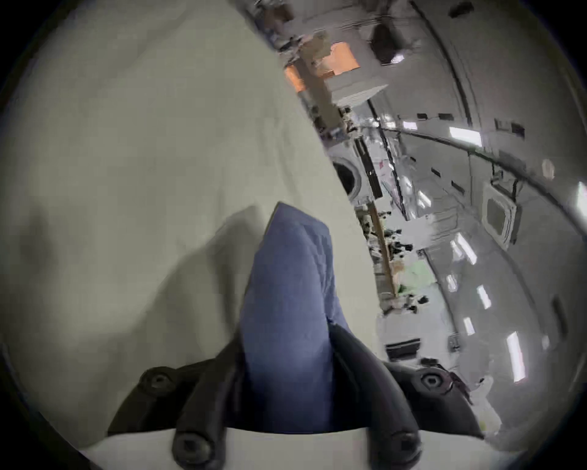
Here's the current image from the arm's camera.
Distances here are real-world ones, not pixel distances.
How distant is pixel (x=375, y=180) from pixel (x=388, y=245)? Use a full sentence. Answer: The distance from pixel (x=388, y=245) to pixel (x=375, y=180) is 1.30 m.
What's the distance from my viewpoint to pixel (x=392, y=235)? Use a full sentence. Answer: Pixel (x=392, y=235) is at a depth of 5.06 m.
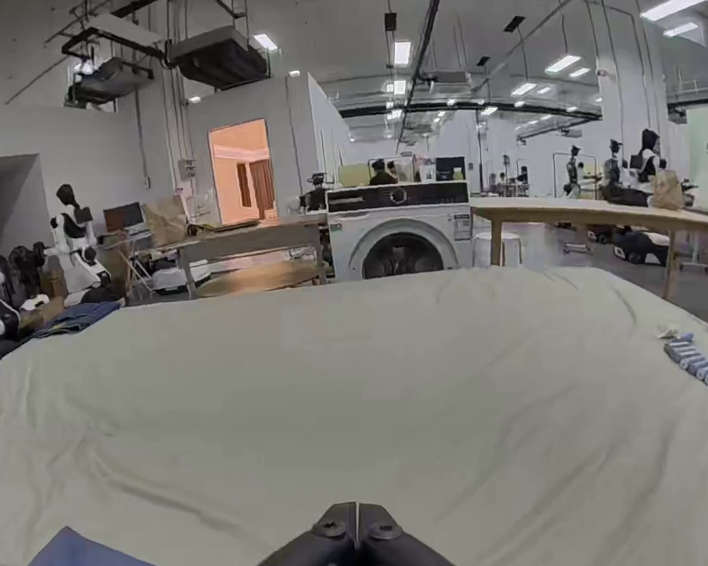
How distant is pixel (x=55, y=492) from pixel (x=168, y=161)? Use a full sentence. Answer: The distance from pixel (x=168, y=161) to pixel (x=55, y=492) is 6.39 m.
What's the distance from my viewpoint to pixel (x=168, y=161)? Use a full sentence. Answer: Pixel (x=168, y=161) is at a depth of 5.51 m.
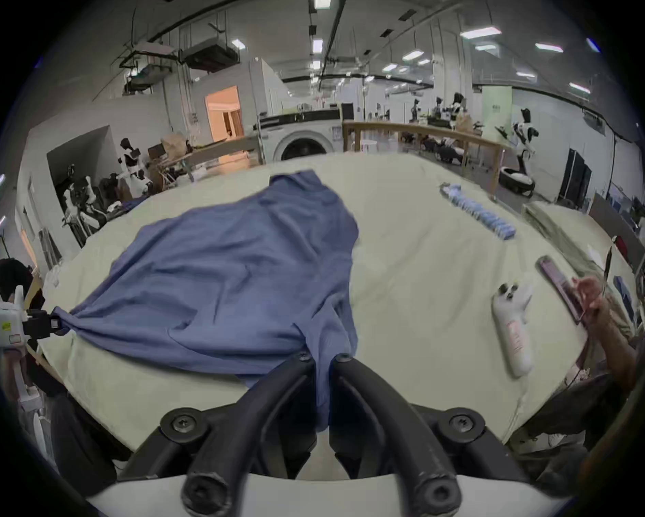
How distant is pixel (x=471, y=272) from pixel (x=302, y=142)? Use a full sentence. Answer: The distance from pixel (x=302, y=142) to pixel (x=471, y=272) is 1.38 m.
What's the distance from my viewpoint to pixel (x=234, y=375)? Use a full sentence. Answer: Pixel (x=234, y=375) is at a depth of 0.15 m.
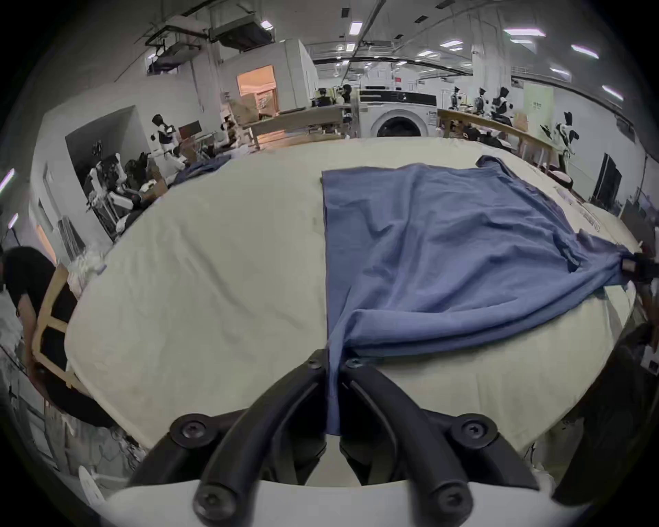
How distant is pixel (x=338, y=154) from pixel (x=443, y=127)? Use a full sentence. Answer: The distance from pixel (x=443, y=127) to pixel (x=338, y=154) is 1.23 m.
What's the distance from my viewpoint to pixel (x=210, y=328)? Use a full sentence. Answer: Pixel (x=210, y=328) is at a depth of 0.19 m.
